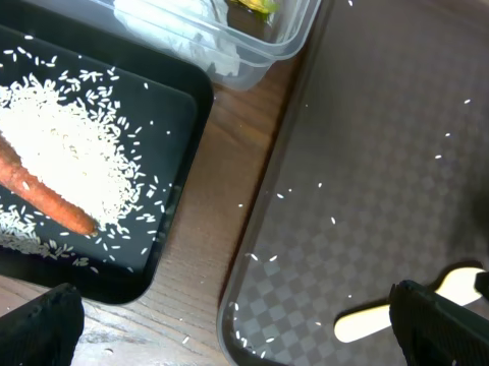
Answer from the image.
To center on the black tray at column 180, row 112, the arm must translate left.
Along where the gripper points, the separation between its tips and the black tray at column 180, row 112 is 21.4 cm.
